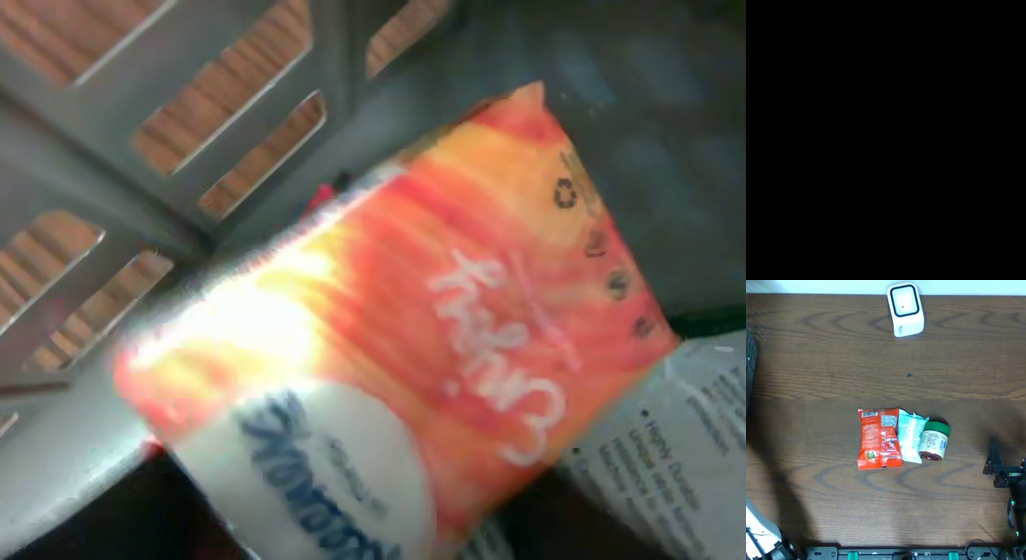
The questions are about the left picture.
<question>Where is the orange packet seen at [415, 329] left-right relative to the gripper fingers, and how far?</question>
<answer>It's 1 cm to the right.</answer>
